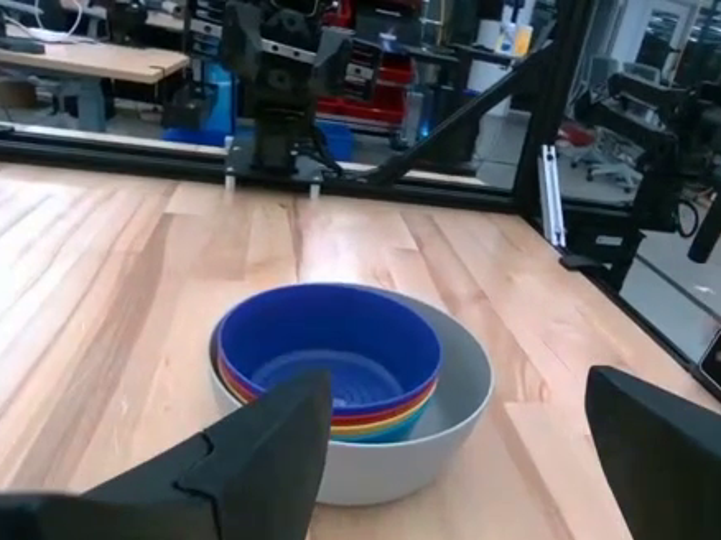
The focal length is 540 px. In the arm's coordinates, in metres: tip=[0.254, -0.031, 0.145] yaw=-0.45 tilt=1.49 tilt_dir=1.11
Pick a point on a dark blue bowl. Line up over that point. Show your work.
Dark blue bowl: pixel (330, 344)
Spot straight below the gripper: below the picture
Gap right in the picture ≈ -0.045 m
Gap up in the picture ≈ 0.207 m
Picture right, in the arm's axes = (cos(yaw), sin(yaw)) = (cos(-0.45), sin(-0.45)) = (0.900, -0.435)
Picture up, in the arm's axes = (-sin(yaw), cos(yaw)) = (0.435, 0.900)
Move = gap right × picture right + gap up × picture up = -0.045 × (0.900, -0.435) + 0.207 × (0.435, 0.900) = (0.050, 0.206) m
Goal = tip + move = (0.254, -0.031) + (0.050, 0.206) = (0.304, 0.175) m
Distance to move = √(0.050² + 0.206²) = 0.212 m
Lined up already (within 0.02 m)? 0.212 ≥ 0.02, so no
